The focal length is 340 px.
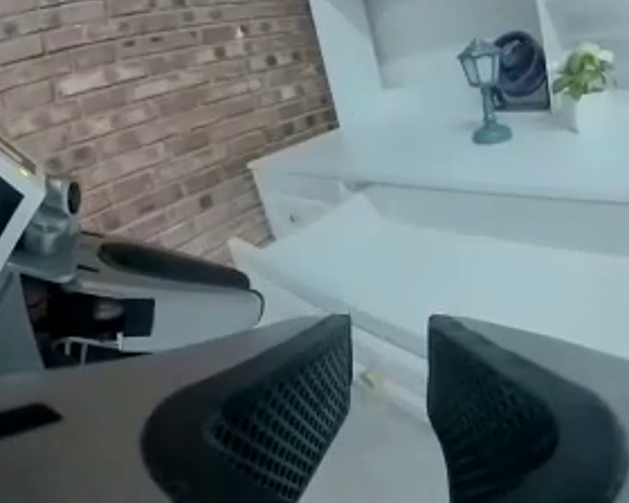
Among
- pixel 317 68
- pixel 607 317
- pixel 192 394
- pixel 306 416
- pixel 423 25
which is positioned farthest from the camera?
pixel 317 68

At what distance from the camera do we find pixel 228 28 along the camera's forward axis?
901 millimetres

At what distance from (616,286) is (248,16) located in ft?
3.81

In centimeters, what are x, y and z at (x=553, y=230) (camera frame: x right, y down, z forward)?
(32.4, -1.3, 39.7)

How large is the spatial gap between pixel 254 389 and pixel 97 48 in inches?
39.46

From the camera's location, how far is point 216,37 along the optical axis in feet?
2.92

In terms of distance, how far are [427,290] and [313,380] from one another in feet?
1.29

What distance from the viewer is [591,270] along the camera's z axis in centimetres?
35.5

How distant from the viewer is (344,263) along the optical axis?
1.939ft

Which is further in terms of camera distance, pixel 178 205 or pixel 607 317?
pixel 178 205

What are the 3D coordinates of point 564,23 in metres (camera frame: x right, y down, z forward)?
(0.550, -0.483, 0.501)

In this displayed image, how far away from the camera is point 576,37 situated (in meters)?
0.59

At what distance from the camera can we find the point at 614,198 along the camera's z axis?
0.27 m

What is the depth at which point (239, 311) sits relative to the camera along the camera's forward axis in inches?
7.75

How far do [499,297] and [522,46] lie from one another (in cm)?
61.7

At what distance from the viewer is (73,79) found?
719 mm

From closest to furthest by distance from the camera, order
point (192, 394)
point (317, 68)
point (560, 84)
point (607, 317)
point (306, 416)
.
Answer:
point (192, 394)
point (306, 416)
point (607, 317)
point (560, 84)
point (317, 68)

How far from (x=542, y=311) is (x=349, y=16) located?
1.10 meters

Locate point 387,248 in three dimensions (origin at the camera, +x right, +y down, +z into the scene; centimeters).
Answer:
(12.5, -0.3, 58.8)

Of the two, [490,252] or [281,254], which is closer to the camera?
[490,252]

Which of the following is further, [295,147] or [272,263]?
[295,147]

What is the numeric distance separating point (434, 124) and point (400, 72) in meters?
0.47

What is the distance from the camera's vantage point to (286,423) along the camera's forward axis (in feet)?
0.30
